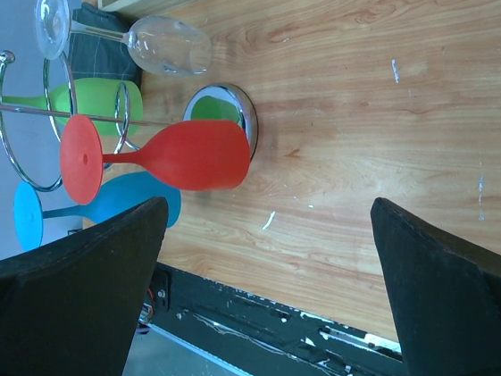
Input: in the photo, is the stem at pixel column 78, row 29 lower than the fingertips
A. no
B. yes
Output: A
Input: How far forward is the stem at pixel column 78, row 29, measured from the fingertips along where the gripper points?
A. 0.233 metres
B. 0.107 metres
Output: A
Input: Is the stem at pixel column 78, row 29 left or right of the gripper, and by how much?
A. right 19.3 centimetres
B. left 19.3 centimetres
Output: B
